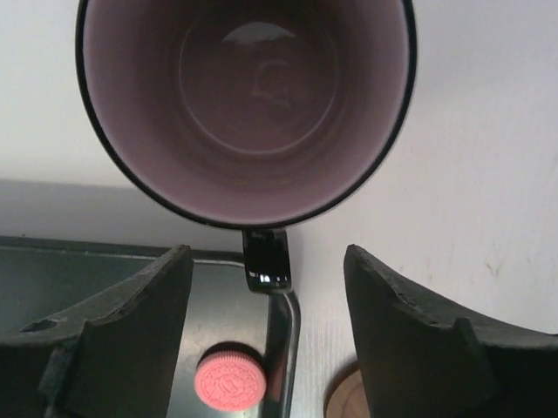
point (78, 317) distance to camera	7.8 cm
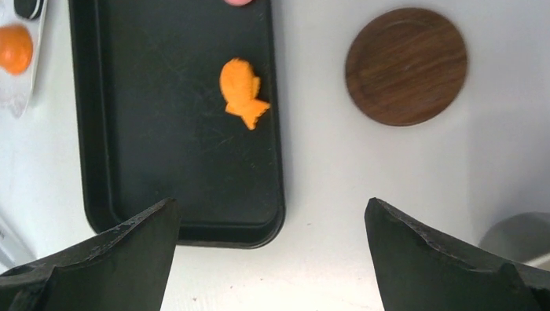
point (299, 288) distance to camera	30.1 cm
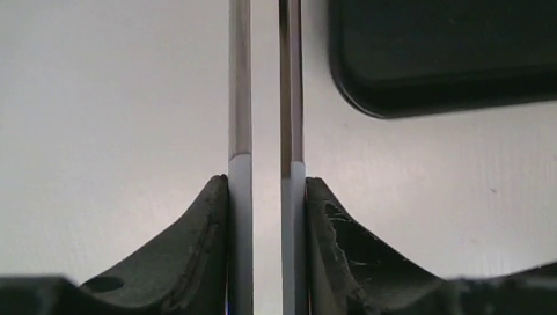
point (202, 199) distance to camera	12.3 cm
